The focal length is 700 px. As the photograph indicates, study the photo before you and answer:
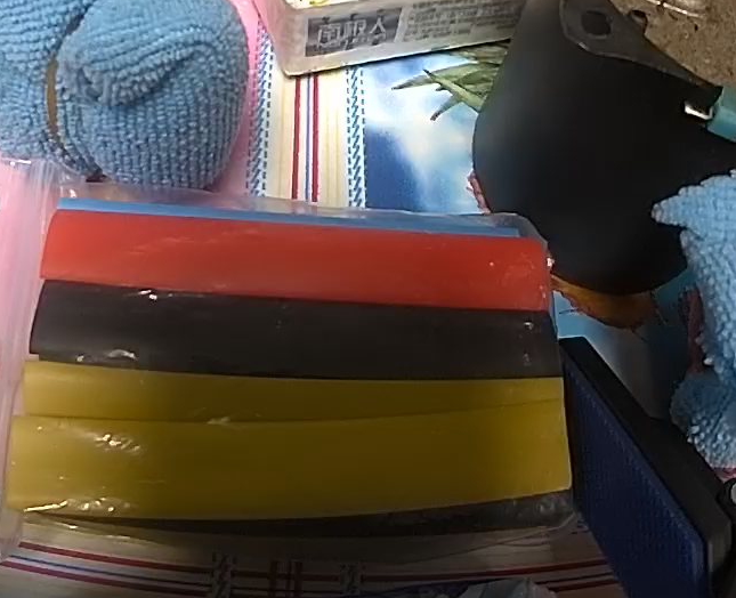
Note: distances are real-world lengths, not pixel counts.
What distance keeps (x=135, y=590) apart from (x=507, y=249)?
0.248ft

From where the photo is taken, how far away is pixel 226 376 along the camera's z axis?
8.6cm

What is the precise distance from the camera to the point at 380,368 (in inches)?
3.59

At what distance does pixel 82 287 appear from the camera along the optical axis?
0.085 meters

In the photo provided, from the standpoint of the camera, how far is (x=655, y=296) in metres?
0.135

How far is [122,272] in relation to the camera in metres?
0.087

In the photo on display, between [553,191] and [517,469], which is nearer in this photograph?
[517,469]

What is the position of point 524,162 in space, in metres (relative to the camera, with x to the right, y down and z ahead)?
(0.028, -0.023, 0.122)

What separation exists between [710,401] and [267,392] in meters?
0.065

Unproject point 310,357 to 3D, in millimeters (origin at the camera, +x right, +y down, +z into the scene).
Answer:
(-7, 7, 89)

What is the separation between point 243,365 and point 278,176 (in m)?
0.057

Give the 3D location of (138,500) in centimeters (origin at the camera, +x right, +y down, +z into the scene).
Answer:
(-2.6, 2.5, 7.9)

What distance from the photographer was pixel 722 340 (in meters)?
0.091

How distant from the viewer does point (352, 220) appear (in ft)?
0.320

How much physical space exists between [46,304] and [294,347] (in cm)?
3.2

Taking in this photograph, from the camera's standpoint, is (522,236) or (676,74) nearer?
(676,74)

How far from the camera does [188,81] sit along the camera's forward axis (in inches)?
3.80

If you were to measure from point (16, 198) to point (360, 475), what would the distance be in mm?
83

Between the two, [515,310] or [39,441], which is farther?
[515,310]

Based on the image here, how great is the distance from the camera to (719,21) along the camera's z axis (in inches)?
3.63

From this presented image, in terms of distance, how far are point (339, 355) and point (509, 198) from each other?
0.182 ft
